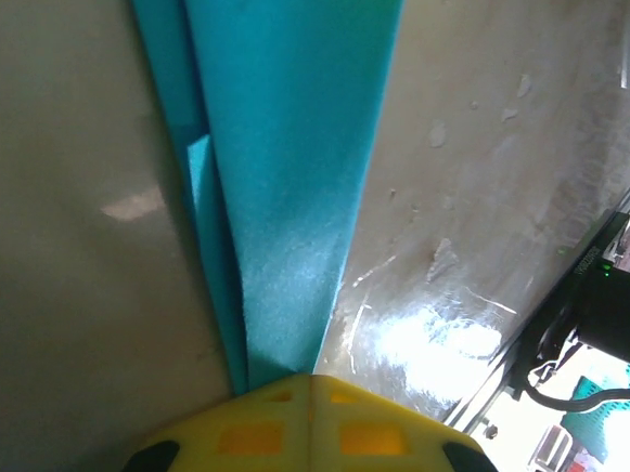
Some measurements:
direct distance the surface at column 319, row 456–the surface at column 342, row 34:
0.062 meters.
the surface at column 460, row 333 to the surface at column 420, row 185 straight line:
0.089 meters.
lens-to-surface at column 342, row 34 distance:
0.065 meters.
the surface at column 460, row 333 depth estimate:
0.169 meters.
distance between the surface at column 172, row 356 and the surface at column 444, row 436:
0.044 meters.
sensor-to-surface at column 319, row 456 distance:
0.060 meters.
